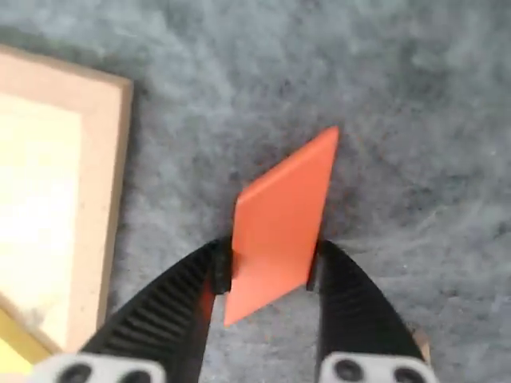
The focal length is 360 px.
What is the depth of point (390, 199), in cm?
11.8
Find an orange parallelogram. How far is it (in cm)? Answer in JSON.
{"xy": [279, 230], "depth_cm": 11.5}
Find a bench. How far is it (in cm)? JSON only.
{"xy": [399, 96], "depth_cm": 10.4}
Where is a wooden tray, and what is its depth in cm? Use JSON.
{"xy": [101, 215], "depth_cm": 11.6}
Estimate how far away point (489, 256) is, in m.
0.126
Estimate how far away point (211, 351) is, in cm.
15.1
